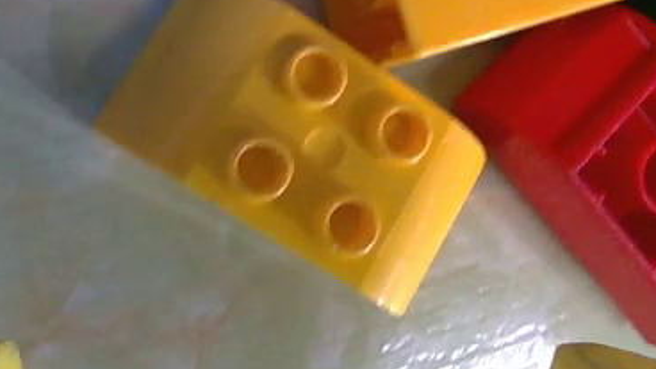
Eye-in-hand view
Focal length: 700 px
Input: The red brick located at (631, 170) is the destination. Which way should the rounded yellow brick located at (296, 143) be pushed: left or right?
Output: right
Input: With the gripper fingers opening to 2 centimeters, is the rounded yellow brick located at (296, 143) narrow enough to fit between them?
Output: no
